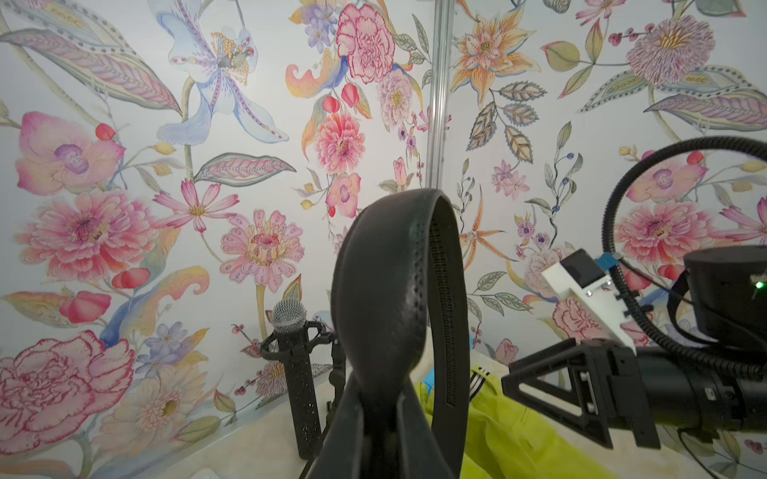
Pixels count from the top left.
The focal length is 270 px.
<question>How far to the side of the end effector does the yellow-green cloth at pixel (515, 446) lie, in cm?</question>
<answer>right by 16.6</answer>
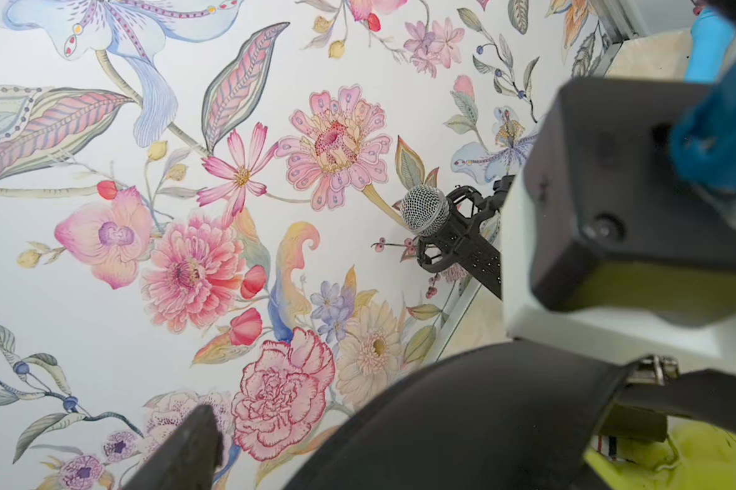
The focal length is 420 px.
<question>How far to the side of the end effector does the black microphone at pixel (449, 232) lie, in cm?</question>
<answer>right by 8.5</answer>
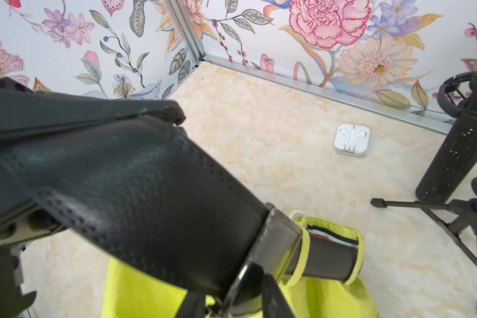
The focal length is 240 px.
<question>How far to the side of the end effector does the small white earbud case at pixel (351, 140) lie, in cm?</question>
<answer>right by 22.1</answer>
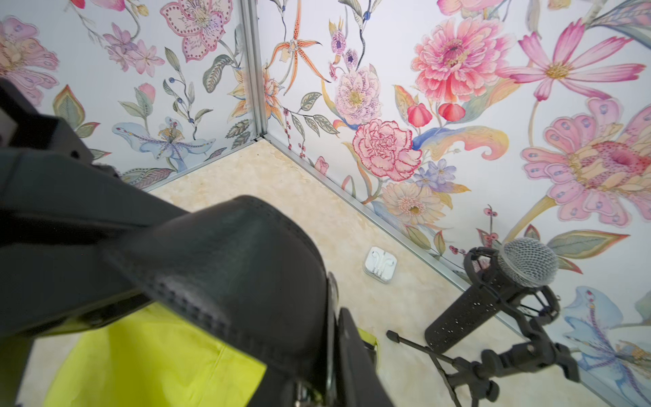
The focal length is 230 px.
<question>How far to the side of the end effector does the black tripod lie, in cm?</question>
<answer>right by 20.4</answer>
